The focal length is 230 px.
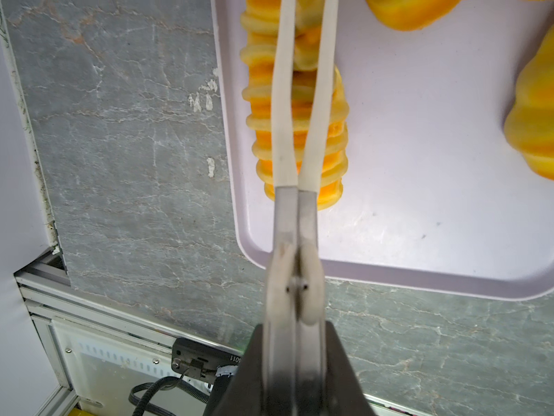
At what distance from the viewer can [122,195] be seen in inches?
9.27

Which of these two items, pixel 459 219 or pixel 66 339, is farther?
pixel 66 339

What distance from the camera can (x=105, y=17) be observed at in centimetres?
16.6

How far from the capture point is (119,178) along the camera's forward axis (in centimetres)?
22.7

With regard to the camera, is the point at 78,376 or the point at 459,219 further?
the point at 78,376

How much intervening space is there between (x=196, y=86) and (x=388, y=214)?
176 mm

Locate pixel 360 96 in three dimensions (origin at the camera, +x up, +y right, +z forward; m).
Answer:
(0.070, 0.056, 0.153)

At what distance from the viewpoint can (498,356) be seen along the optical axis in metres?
0.240

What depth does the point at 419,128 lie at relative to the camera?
0.154 m

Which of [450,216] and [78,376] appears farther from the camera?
[78,376]

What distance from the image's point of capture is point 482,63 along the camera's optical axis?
0.132 metres

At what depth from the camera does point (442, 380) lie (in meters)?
0.274

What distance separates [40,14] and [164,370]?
1.346ft

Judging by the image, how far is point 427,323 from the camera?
23.7cm

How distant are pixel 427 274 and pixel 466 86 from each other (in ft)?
0.473

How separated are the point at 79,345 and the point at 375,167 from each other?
1.607ft

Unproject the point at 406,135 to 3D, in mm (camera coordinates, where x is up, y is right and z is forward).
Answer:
(47, 91, 158)
